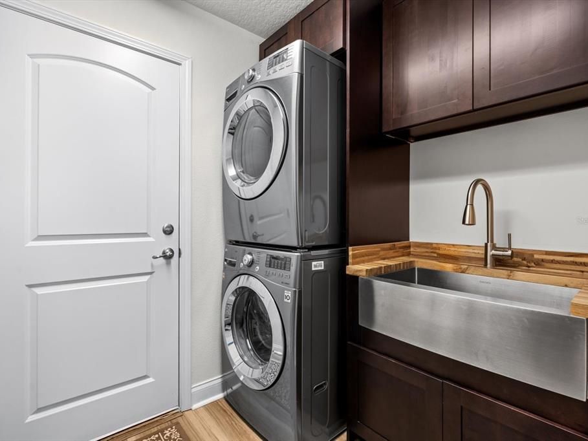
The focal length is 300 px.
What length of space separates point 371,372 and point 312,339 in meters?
0.31

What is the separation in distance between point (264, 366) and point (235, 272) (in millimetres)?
524

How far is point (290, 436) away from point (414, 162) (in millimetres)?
1692

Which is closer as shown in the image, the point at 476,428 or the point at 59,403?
the point at 476,428

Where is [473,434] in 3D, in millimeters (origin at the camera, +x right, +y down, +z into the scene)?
(637, 765, 1092)

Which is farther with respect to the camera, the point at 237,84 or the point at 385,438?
the point at 237,84

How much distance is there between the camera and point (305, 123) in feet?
4.66

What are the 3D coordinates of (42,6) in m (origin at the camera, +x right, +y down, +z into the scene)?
(-1.19, -1.01, 1.38)

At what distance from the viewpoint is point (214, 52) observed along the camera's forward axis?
1954mm

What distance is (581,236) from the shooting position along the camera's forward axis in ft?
4.52

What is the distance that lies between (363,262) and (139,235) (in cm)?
126

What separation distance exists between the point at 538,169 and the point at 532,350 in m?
0.95

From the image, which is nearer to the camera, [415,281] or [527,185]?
[527,185]

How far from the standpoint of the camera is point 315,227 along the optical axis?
4.87 ft

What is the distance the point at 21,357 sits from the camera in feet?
4.44

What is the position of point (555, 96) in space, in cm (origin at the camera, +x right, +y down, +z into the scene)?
(105, -50, 124)

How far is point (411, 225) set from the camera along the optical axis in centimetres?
198

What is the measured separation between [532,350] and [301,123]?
1.20 metres

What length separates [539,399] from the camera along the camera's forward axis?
3.17ft

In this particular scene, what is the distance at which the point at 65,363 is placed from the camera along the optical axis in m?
1.46

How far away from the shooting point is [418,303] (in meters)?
1.22
